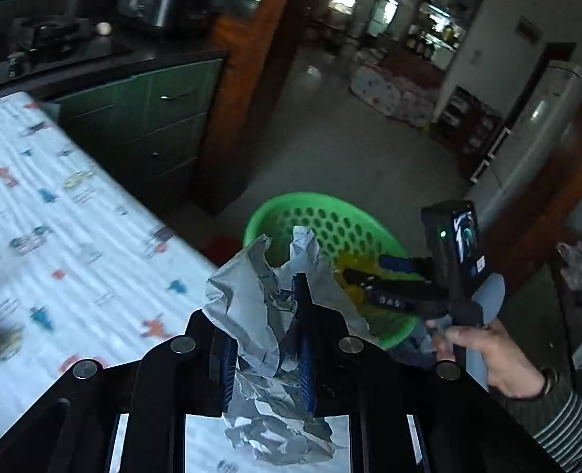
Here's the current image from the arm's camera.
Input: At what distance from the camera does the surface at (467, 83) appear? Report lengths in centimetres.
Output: 337.7 cm
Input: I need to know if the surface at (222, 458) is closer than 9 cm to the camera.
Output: No
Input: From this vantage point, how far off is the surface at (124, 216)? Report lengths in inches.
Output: 12.7 in
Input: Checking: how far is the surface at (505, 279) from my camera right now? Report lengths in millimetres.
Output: 1007 mm
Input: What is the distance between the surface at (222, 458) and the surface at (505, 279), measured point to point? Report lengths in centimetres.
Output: 116.9 cm
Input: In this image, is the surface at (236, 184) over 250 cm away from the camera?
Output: No
